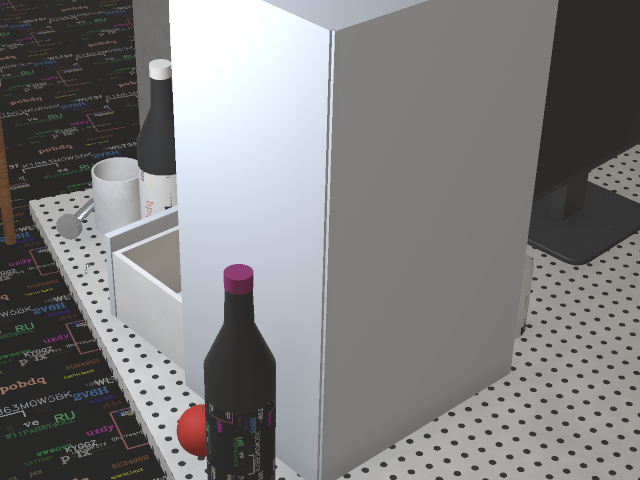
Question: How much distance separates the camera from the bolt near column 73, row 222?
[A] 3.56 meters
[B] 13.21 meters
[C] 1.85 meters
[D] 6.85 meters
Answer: C

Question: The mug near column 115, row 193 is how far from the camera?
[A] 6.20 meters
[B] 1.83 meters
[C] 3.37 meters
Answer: B

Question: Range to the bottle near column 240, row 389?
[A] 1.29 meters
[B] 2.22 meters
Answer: A

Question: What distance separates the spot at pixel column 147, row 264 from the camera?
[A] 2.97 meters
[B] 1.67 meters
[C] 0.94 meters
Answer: B

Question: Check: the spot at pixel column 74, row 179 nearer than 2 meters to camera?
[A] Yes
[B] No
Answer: B

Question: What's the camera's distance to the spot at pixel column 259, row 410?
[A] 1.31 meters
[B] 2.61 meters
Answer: A

